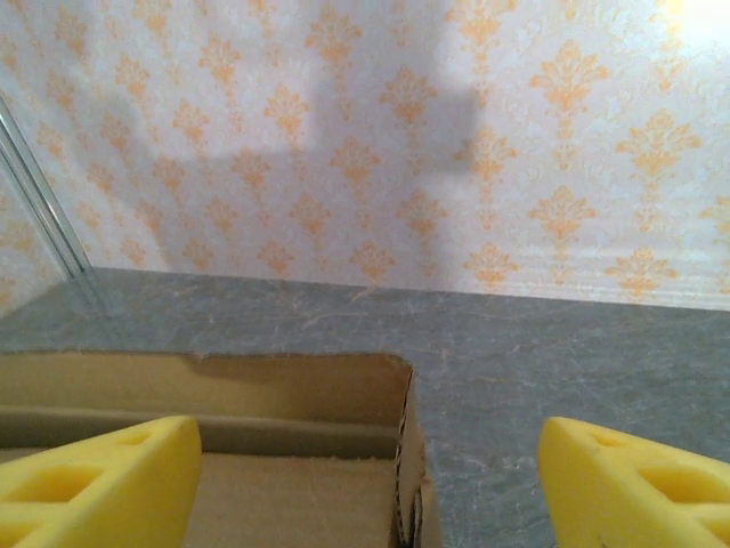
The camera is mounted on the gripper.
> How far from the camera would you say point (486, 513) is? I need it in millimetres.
about 289 mm
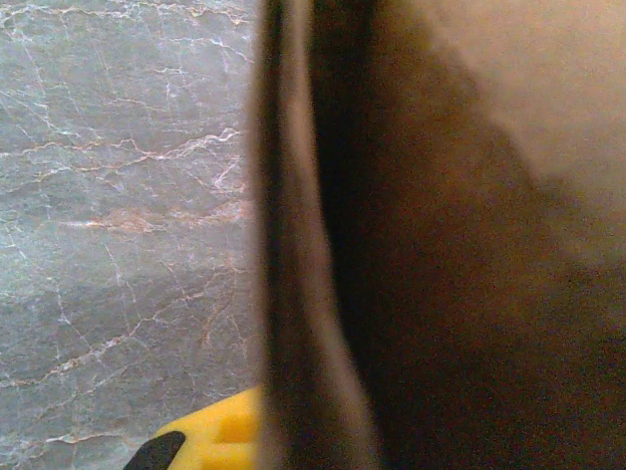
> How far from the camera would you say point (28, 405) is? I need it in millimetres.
about 137 mm
